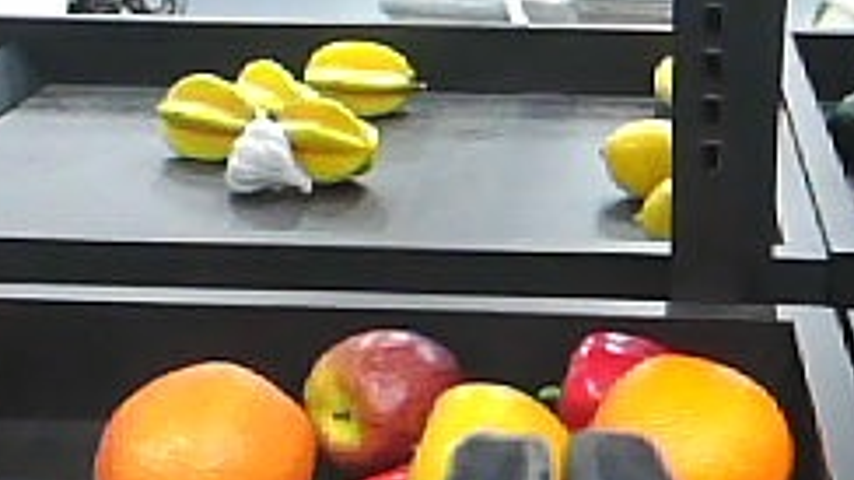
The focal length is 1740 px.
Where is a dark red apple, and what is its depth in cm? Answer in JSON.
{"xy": [369, 390], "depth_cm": 81.3}
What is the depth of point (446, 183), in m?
1.36
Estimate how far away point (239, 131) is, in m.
1.41
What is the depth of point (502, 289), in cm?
99.2
